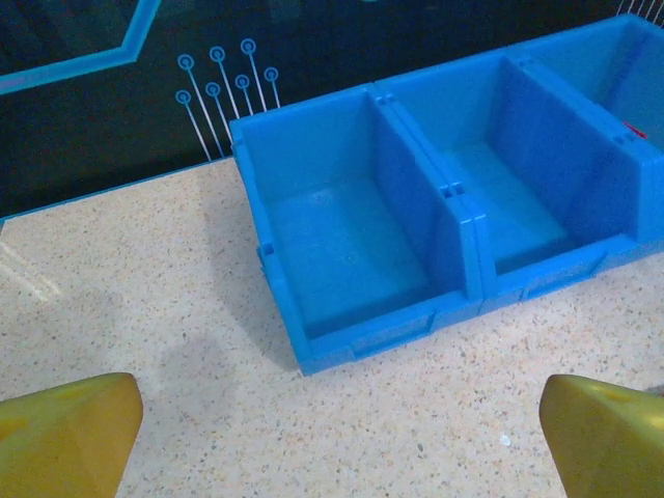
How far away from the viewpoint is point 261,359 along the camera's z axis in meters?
0.362

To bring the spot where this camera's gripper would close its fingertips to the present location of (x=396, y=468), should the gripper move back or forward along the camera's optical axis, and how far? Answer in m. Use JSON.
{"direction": "forward", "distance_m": 0.205}

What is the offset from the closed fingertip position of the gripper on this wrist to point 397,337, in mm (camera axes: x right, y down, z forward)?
(52, 37, 231)

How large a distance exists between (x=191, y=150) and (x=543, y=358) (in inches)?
18.85

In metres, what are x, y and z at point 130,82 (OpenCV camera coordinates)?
(-0.232, -0.191, 0.459)

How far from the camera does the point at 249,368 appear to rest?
35.8cm

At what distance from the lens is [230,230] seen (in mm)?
461

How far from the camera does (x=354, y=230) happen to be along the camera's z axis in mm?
437

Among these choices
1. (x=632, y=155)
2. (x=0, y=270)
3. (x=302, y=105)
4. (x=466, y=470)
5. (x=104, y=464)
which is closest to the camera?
(x=104, y=464)

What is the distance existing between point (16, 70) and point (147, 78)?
127 mm

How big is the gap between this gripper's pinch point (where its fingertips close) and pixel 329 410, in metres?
0.255

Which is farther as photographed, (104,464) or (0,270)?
(0,270)

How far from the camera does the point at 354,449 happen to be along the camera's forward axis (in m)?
0.309

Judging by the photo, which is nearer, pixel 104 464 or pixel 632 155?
pixel 104 464

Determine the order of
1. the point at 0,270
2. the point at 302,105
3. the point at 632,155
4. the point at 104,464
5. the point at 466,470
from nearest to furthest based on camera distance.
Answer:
the point at 104,464 < the point at 466,470 < the point at 632,155 < the point at 302,105 < the point at 0,270

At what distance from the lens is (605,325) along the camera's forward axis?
0.347 m

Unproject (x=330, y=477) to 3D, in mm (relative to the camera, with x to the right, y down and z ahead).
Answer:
(-1, 171, 299)

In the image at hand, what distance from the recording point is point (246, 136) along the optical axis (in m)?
0.401

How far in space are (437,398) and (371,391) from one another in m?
0.053

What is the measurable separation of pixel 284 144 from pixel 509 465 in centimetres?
34.7

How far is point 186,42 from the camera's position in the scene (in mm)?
445

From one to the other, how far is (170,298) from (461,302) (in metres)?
0.284

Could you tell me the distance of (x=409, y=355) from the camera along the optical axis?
13.77 inches

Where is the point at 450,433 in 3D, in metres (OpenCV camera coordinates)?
(0.091, 0.142, 0.309)

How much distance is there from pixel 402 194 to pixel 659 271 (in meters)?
0.250

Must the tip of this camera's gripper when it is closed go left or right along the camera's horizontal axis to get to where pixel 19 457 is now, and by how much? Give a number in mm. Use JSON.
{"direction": "left", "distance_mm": 48}

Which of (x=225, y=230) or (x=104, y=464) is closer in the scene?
(x=104, y=464)
